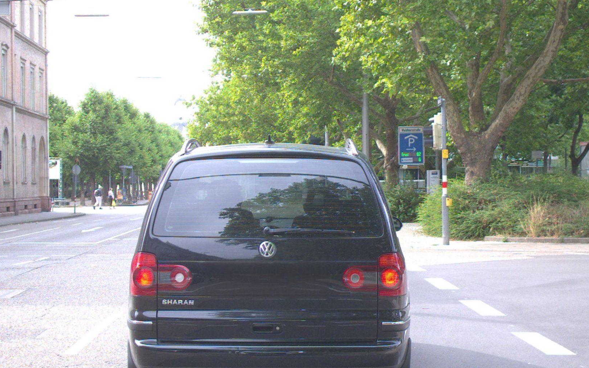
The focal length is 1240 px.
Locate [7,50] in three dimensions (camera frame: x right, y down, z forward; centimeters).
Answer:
(-1440, -663, 6199)

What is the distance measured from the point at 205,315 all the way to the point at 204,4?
45463mm

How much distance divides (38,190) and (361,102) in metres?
26.3

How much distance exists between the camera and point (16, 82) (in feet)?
212

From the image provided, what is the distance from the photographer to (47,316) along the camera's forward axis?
43.8ft

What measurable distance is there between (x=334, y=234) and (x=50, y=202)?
68843 mm

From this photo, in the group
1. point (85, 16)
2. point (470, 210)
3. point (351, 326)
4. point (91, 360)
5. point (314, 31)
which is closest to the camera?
point (351, 326)

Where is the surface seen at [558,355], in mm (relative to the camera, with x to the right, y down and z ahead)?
(2276, 1470, 10672)

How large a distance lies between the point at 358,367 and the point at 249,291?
28.7 inches

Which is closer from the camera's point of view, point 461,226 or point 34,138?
point 461,226

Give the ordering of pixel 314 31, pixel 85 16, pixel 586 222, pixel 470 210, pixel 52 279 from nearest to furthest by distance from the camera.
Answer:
pixel 52 279
pixel 586 222
pixel 470 210
pixel 314 31
pixel 85 16

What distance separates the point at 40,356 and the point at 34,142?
204ft

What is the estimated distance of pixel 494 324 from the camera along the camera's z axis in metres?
12.8

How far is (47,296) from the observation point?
1577 cm

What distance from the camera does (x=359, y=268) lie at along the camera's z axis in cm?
685

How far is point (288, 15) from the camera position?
1841 inches

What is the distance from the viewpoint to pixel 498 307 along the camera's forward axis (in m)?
14.4

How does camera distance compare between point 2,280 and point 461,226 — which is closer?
point 2,280

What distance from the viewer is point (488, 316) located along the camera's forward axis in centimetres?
1353

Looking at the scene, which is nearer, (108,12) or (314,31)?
(314,31)

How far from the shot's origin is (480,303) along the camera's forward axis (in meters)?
14.8

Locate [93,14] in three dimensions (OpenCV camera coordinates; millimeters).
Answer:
(-8010, -6701, 49317)

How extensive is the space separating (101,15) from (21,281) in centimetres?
3233
